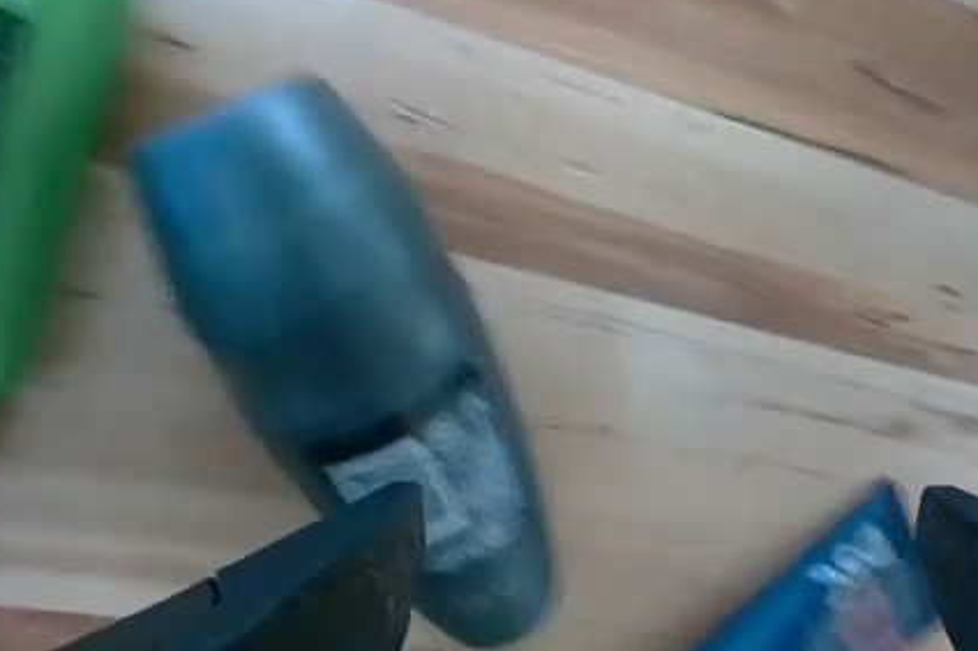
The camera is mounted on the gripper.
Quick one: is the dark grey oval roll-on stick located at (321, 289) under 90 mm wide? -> Yes.
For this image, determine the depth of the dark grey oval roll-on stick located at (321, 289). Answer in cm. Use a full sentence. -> The distance from the camera to the dark grey oval roll-on stick located at (321, 289) is 11.9 cm.
